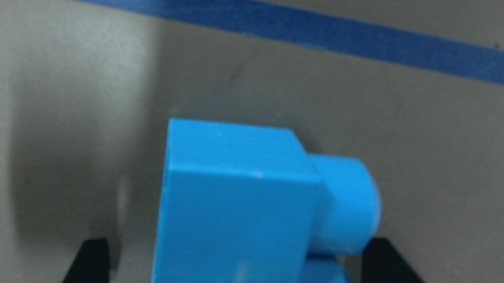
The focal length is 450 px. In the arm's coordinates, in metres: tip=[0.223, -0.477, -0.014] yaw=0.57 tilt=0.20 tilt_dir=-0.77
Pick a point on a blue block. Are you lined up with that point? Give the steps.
Blue block: pixel (252, 204)
Going straight down, the gripper lands at: (238, 247)
Error right in the picture ≈ -0.002 m
Error up in the picture ≈ 0.044 m
Picture right, in the arm's axes = (cos(yaw), sin(yaw)) = (cos(0.57), sin(0.57)) = (0.842, 0.540)
Picture up, in the arm's axes = (-sin(yaw), cos(yaw)) = (-0.540, 0.842)
Move = error right × picture right + error up × picture up = -0.002 × (0.842, 0.540) + 0.044 × (-0.540, 0.842) = (-0.025, 0.036) m
Goal = tip + move = (0.223, -0.477) + (-0.025, 0.036) = (0.198, -0.441) m
Length of the move = √((-0.025)² + 0.036²) = 0.044 m
Lined up (within 0.02 m)? 0.044 ≥ 0.02, so no
